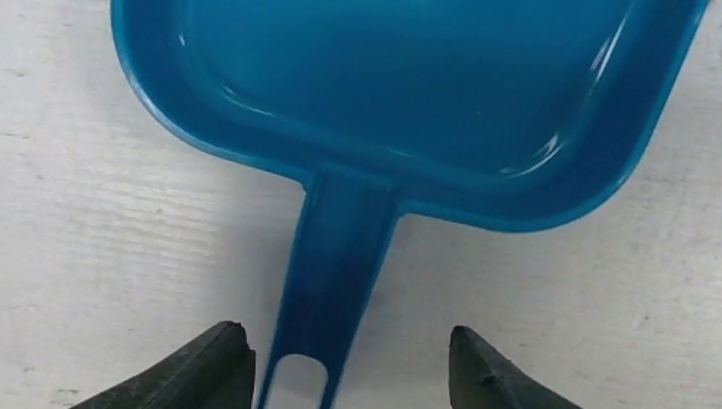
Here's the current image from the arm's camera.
the point at column 312, row 295 vs the point at column 142, row 285 farther: point at column 142, row 285
the point at column 643, row 268 depth (from camera) (centimetres): 16.7
the point at column 550, row 373 to the point at column 306, row 265 dist (centimetres): 8.2
which farther the point at column 306, row 265 vs the point at column 597, row 259: point at column 597, row 259
